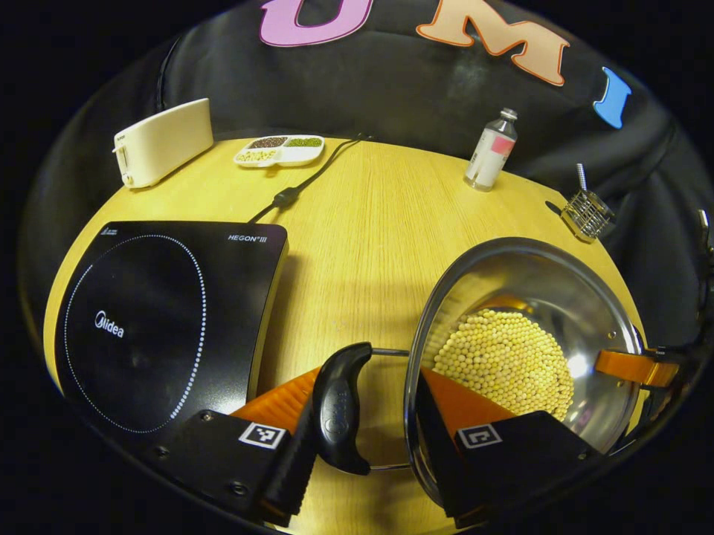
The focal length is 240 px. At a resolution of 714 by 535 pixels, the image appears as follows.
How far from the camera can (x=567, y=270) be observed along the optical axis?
0.489ft

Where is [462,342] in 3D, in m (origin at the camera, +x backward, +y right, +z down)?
(-0.172, 0.085, 0.069)

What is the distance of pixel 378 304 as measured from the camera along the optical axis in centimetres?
20.2

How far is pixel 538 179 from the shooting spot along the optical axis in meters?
0.469

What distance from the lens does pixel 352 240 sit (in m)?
0.251

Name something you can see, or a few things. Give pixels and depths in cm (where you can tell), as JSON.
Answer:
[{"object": "small pale beads", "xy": [503, 360], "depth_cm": 16.1}, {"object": "glossy black cooktop", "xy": [164, 327]}, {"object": "wooden table", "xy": [358, 223], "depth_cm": 27.1}]

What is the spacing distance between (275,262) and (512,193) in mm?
460

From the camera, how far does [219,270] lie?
0.496 feet

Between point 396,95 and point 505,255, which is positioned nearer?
point 505,255

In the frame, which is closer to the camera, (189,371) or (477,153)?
(189,371)

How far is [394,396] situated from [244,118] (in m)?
0.689

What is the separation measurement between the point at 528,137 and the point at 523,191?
0.171 m

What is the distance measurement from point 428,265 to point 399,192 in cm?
15.2

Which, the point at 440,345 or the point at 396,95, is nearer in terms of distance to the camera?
the point at 440,345

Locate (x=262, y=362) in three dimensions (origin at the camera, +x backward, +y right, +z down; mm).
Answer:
(-157, -73, 81)

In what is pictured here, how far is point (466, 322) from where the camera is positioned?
0.598ft

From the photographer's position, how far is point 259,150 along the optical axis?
1.217 ft

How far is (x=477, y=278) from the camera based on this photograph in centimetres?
16.0
